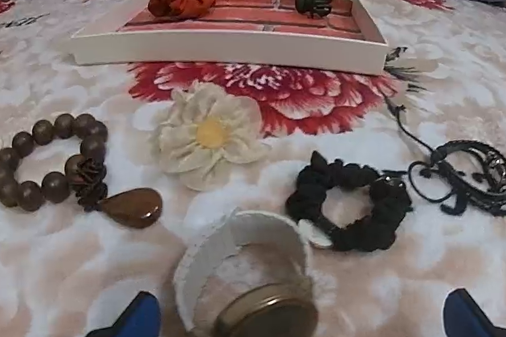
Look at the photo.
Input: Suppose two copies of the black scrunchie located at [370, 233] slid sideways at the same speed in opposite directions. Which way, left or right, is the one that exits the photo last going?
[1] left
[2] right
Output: [1]
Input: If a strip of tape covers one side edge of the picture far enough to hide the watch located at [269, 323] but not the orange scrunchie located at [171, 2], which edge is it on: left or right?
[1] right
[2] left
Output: [1]
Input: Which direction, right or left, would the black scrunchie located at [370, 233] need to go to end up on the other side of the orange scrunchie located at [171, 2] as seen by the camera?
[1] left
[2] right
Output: [1]
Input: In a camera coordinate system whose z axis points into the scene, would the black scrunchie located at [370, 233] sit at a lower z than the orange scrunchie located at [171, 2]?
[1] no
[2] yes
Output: [2]
